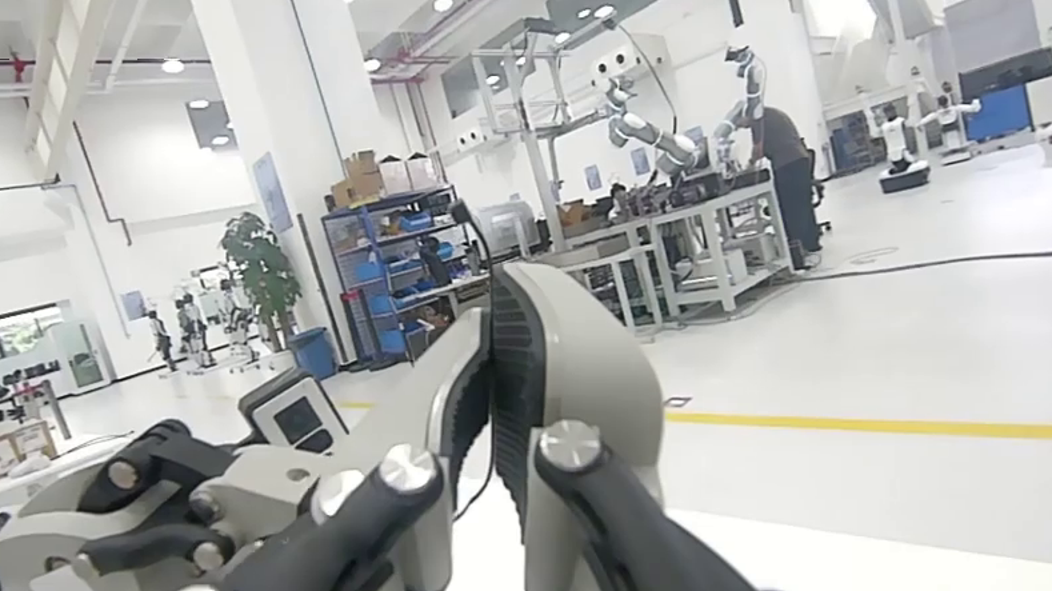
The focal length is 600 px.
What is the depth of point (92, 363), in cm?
735.8
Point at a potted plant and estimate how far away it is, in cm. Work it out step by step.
Pixel: (255, 254)
Edges: (234, 217), (292, 325)
Size in pixels = sqrt((292 - 234)^2 + (325 - 217)^2) = 123 px
Real size ≈ 103.0 cm
Distance from the camera = focal length * real size / size in pixels = 600 * 103.0 / 123 = 502.4 cm
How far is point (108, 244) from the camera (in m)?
7.218
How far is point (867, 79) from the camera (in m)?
6.341
